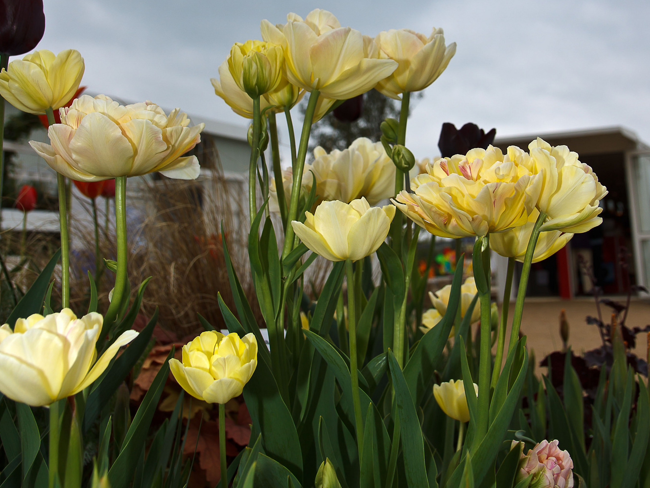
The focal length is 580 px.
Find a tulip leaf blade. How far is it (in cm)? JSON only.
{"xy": [35, 292], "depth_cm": 48.4}
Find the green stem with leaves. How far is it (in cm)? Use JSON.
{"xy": [354, 350], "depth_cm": 37.6}
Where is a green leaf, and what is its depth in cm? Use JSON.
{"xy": [116, 374], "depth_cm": 42.8}
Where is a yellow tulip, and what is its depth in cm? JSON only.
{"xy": [119, 141], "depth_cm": 37.3}
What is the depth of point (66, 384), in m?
0.281
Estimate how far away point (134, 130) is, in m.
0.380
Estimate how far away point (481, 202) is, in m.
0.350
